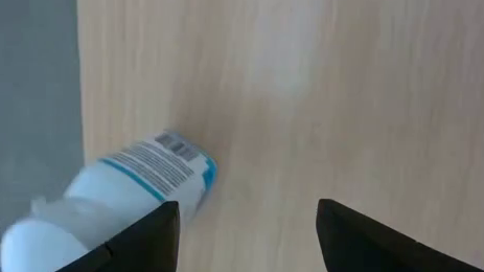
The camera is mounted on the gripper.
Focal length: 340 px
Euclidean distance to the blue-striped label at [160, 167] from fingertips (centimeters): 3.9
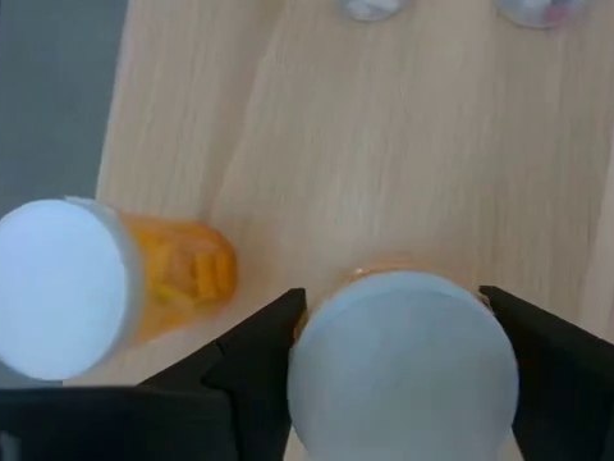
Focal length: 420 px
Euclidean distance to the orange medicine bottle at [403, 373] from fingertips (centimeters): 3.9
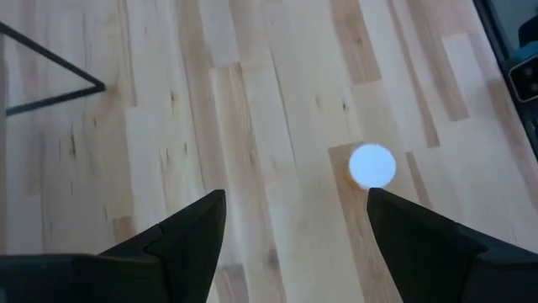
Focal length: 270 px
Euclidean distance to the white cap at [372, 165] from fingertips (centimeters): 18.5
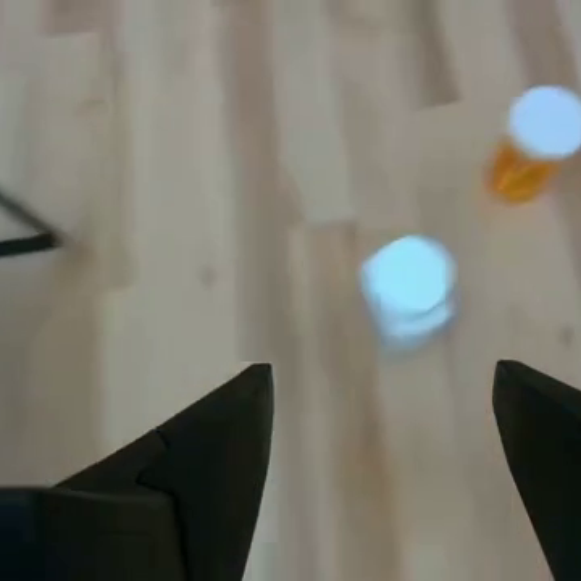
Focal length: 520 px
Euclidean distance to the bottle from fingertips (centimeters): 14.7
